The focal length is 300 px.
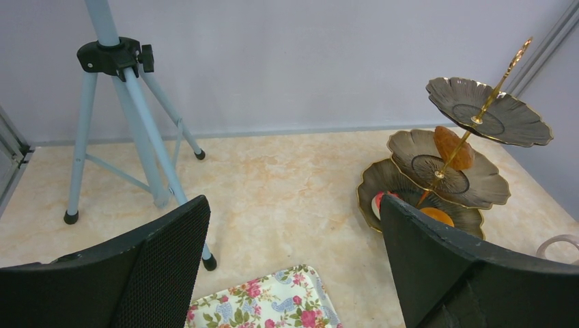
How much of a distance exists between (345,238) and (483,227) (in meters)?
0.298

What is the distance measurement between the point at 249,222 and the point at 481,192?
0.393m

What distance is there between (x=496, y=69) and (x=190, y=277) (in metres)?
0.893

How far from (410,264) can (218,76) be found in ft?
1.895

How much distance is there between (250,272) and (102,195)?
30.9 cm

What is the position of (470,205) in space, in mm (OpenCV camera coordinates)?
(268, 62, 445)

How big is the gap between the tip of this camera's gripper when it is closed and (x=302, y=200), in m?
0.440

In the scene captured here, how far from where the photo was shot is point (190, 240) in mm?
122

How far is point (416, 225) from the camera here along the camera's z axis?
104mm

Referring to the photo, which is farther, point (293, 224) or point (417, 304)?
point (293, 224)

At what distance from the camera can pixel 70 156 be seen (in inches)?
22.93

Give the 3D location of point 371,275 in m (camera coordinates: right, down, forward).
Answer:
(0.129, 0.187, 0.496)

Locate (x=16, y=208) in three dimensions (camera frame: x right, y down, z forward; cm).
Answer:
(-47.0, 7.4, 49.3)

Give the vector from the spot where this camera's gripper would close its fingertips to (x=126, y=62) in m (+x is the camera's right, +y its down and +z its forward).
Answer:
(-0.173, -0.125, 0.153)

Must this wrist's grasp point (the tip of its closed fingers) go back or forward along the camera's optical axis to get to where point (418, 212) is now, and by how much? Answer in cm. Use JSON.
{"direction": "back", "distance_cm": 3.4}

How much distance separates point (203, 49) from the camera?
0.561 metres

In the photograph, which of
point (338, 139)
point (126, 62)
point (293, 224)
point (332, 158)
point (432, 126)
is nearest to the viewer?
point (126, 62)

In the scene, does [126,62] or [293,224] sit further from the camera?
[293,224]

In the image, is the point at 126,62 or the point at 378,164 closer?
the point at 126,62

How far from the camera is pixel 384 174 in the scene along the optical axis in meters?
0.624

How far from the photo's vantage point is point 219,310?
42.3 cm

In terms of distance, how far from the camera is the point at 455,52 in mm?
688

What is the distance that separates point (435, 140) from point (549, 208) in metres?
0.368

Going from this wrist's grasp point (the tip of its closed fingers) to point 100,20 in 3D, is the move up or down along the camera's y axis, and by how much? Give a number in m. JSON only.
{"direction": "up", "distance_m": 0.159}

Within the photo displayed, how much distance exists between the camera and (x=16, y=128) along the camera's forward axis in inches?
22.86

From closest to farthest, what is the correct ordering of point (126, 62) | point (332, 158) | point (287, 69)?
point (126, 62) < point (287, 69) < point (332, 158)

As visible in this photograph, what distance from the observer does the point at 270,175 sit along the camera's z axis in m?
0.618
